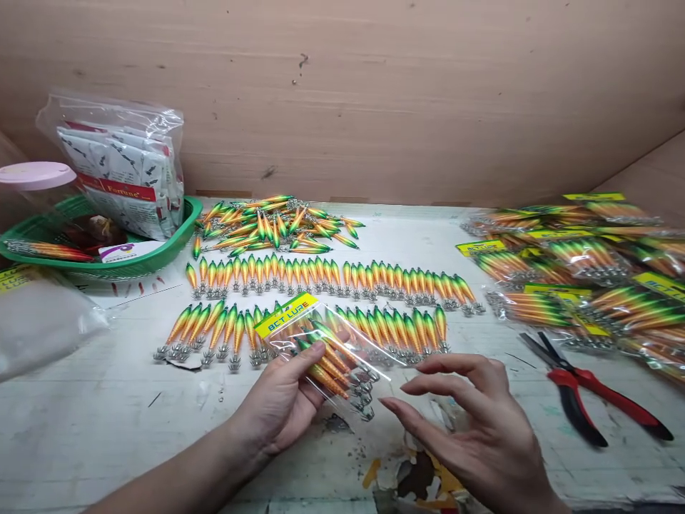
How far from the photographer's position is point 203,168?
39.6cm

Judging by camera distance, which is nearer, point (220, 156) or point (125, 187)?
point (125, 187)

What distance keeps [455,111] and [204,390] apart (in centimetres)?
64.6

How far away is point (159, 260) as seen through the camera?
0.324 metres

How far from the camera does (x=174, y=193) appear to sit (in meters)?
0.350

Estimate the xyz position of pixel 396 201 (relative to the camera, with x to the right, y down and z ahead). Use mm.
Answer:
(120, -176, 585)

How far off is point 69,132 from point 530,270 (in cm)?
83.9

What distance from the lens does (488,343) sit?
402mm

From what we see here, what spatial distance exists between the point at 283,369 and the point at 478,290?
40.6cm

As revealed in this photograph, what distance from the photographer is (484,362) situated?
8.43 inches

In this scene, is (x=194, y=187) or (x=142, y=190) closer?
(x=142, y=190)

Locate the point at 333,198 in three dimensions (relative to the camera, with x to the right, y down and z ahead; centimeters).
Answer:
(-2.7, -18.2, 54.0)

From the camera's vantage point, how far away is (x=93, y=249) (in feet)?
1.125

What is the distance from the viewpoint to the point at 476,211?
661 mm

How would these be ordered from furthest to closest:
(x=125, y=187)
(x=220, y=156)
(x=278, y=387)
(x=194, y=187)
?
1. (x=194, y=187)
2. (x=220, y=156)
3. (x=125, y=187)
4. (x=278, y=387)

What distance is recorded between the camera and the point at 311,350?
229 millimetres

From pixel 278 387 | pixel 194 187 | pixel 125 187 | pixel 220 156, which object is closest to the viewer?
pixel 278 387

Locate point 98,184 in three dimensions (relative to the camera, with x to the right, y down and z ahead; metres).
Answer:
(-0.404, -0.163, 0.292)

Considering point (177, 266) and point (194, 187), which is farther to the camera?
point (194, 187)

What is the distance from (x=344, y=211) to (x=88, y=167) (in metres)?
0.498

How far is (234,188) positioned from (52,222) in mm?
323

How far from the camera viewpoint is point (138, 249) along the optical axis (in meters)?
0.340

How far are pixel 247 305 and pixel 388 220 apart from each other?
45.4 centimetres
